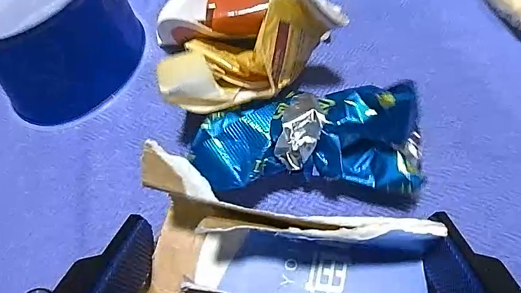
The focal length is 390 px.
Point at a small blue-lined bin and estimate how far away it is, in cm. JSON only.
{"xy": [56, 29], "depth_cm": 13.0}
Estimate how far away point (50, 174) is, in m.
0.145
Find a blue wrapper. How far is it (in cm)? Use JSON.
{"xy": [360, 139], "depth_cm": 11.9}
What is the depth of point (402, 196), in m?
0.140
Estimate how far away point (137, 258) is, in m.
0.097
